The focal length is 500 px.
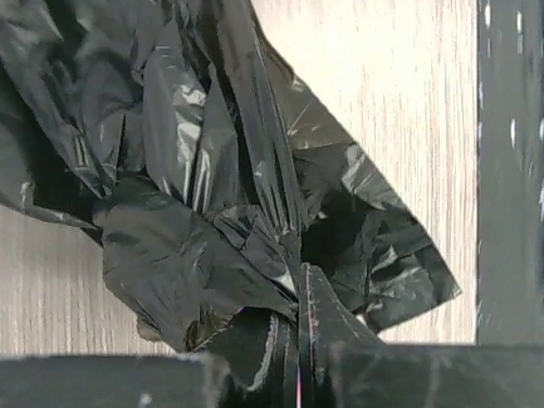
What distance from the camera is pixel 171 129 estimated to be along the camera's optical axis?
0.206m

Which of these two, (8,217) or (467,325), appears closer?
(8,217)

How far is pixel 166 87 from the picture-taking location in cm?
21.4

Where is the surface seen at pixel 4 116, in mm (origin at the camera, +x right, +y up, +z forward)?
(-139, 46, 266)

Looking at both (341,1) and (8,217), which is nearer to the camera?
(8,217)

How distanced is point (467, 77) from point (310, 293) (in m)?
0.312

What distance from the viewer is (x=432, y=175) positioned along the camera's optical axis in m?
0.359

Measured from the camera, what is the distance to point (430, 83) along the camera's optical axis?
362mm

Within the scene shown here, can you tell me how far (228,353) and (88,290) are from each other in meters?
0.258

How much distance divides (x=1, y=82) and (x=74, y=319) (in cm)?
14.4

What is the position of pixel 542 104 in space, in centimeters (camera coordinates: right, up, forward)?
(21.5, 7.9, 37.7)

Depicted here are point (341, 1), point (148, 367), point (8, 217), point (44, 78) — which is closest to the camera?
point (148, 367)

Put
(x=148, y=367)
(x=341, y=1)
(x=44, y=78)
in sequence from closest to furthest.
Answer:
(x=148, y=367) → (x=44, y=78) → (x=341, y=1)

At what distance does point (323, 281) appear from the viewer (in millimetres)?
126

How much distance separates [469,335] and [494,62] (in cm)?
21.1

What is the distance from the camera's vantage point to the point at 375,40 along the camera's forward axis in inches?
14.02

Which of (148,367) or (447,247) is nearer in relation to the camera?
(148,367)

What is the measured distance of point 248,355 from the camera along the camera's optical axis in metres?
0.080

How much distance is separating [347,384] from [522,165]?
38.7cm

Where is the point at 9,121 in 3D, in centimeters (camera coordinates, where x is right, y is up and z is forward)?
(-13.6, 4.3, 26.5)

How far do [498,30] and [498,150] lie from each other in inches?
3.70

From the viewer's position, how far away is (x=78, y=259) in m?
0.314

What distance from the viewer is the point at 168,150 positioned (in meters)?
0.203
